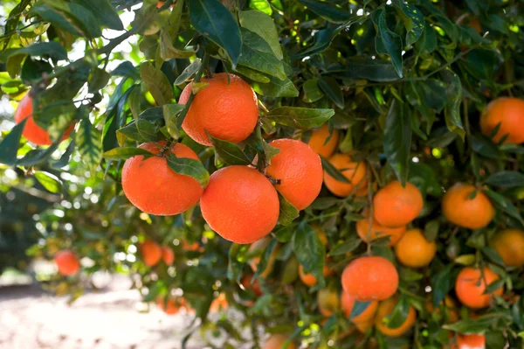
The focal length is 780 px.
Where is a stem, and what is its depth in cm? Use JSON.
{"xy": [192, 96], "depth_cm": 66.7}
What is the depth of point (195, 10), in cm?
64.2
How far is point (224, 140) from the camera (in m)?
0.675
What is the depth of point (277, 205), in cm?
69.0
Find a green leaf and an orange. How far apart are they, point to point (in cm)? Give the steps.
Green leaf: at (397, 141), depth: about 91.0 cm
Orange: at (160, 181), depth: about 66.0 cm
Difference across the image: about 24.9 cm
Depth difference = 91.0 - 66.0 = 25.0 cm
Total distance = sqrt(difference across the image^2 + depth difference^2) = sqrt(24.9^2 + 25.0^2) = 35.3 cm
